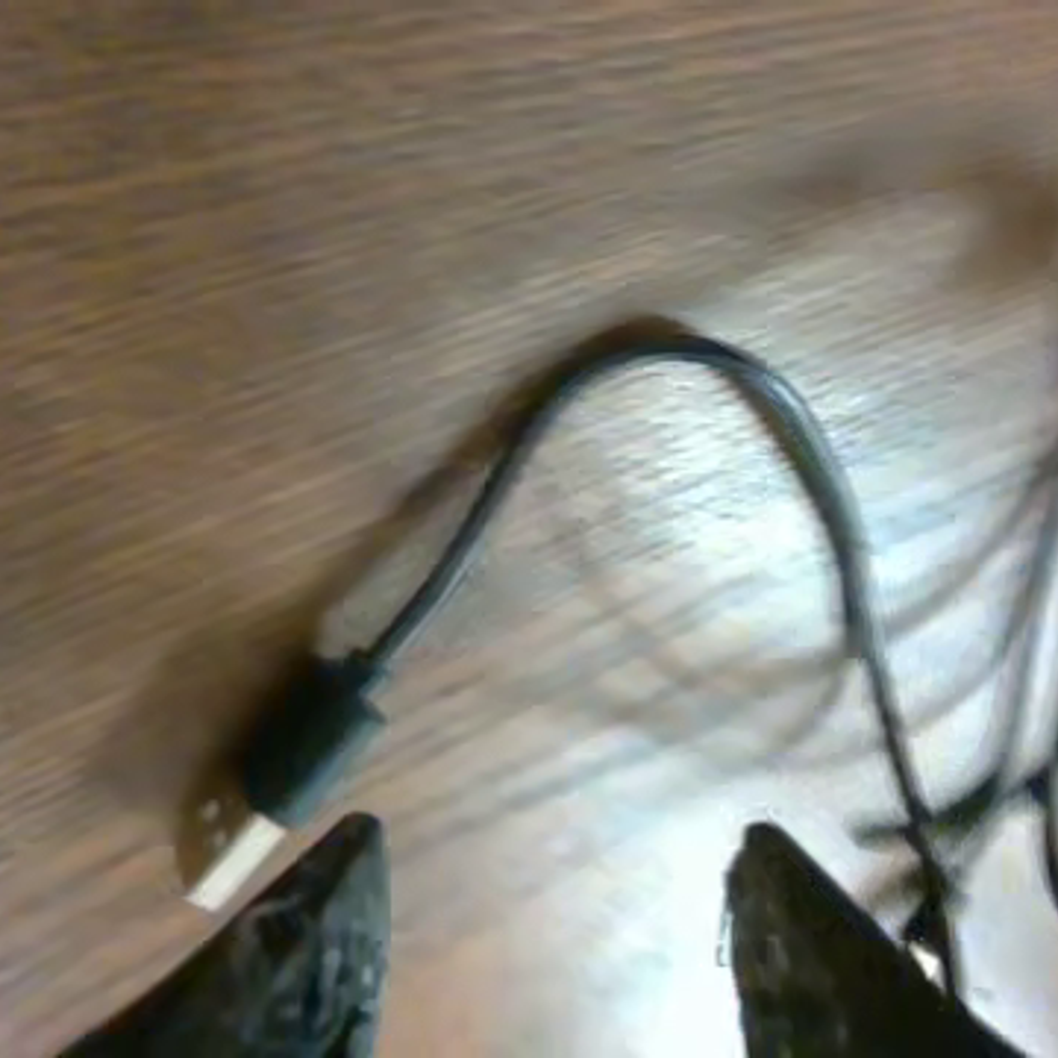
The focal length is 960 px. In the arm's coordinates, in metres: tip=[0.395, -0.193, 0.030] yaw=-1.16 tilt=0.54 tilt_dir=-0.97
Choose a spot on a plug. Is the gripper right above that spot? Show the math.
Plug: pixel (274, 800)
Going straight down, the gripper lands at: (417, 686)
Gap right in the image ≈ -0.022 m
Gap up in the image ≈ -0.005 m
Image right, in the arm's axes = (cos(yaw), sin(yaw)) = (cos(-1.16), sin(-1.16)) = (0.399, -0.917)
Image up, in the arm's axes = (-sin(yaw), cos(yaw)) = (0.917, 0.399)
Move = gap right × image right + gap up × image up = -0.022 × (0.399, -0.917) + (-0.005) × (0.917, 0.399) = (-0.013, 0.018) m
Goal = tip + move = (0.395, -0.193) + (-0.013, 0.018) = (0.382, -0.175) m
Length of the move = √((-0.013)² + 0.018²) = 0.022 m
Lined up (within 0.02 m)? 0.022 ≥ 0.02, so no
